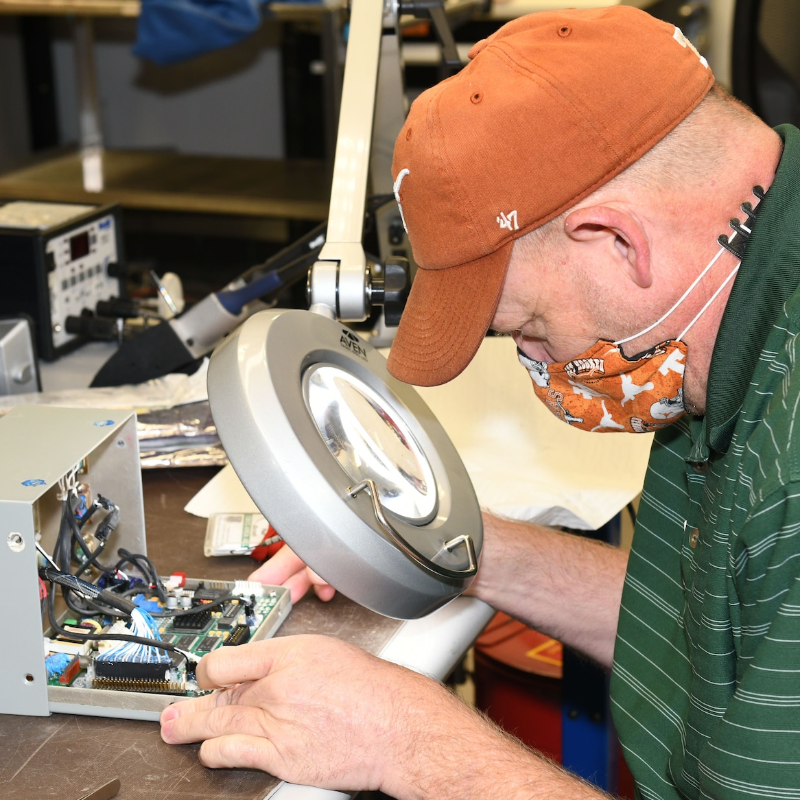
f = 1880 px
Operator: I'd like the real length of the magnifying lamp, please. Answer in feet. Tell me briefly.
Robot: The maximum extent of the magnifying lamp is roughly 0.7 feet.
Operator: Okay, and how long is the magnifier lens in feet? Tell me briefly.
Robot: Judging from the image, the magnifier lens is about 0.4 feet long.
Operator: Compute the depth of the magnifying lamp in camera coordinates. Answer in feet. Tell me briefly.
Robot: The magnifying lamp has a depth from the camera of 4.0 feet.
